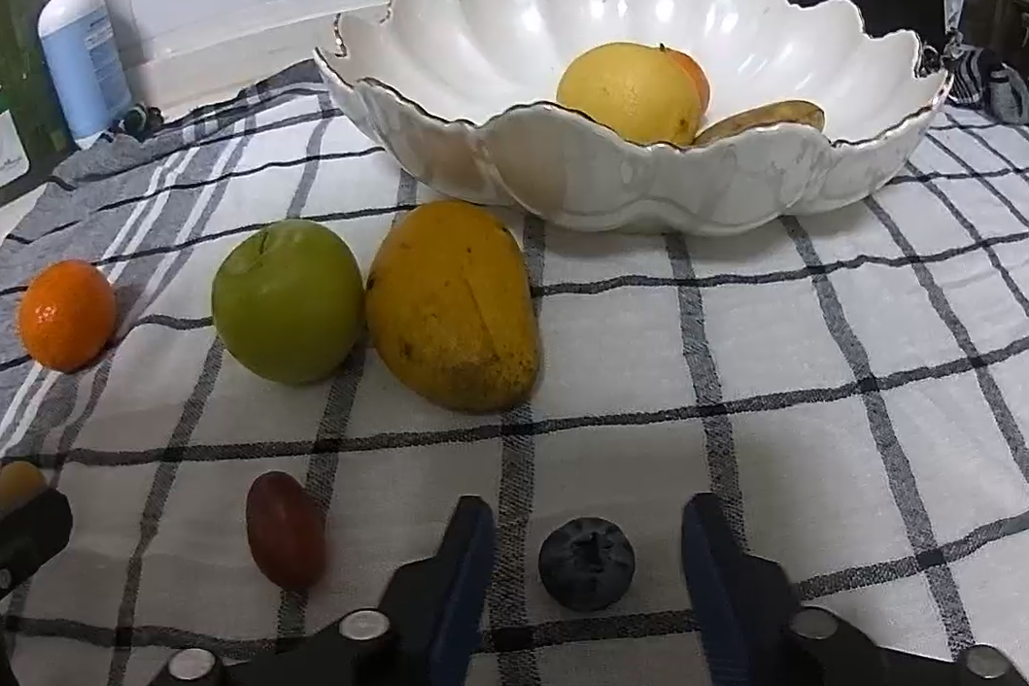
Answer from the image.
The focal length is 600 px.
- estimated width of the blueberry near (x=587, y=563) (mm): 21
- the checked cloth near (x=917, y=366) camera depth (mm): 181
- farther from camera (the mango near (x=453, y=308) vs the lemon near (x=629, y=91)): lemon
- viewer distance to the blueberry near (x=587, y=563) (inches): 4.8
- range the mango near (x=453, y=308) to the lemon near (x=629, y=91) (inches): 4.4
